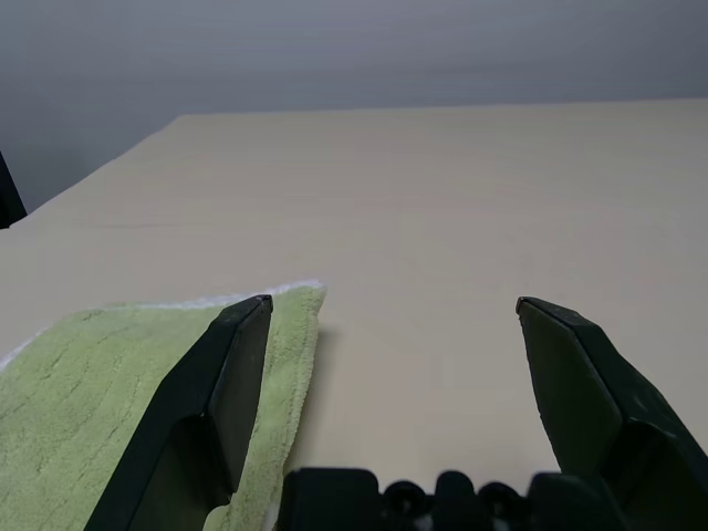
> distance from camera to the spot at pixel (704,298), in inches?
11.8 inches
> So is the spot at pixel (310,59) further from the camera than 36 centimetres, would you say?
Yep
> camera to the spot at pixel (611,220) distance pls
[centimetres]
38.9 centimetres
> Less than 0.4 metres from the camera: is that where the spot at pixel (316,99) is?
Nope
